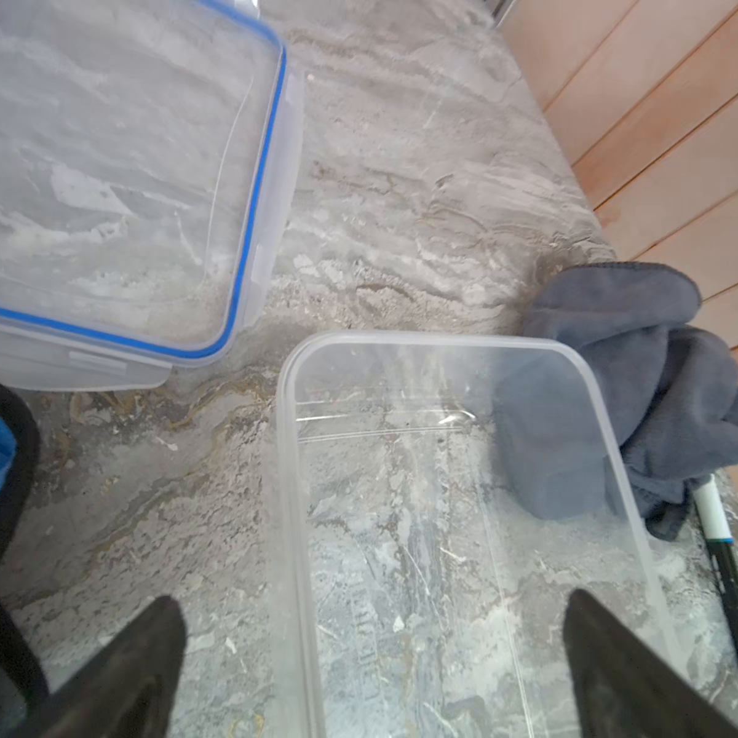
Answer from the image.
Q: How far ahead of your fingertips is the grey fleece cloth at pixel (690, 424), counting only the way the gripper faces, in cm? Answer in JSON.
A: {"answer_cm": 13.3}
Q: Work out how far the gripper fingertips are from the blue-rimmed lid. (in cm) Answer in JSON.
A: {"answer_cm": 22.0}
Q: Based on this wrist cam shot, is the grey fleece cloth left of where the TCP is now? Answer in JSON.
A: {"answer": false}
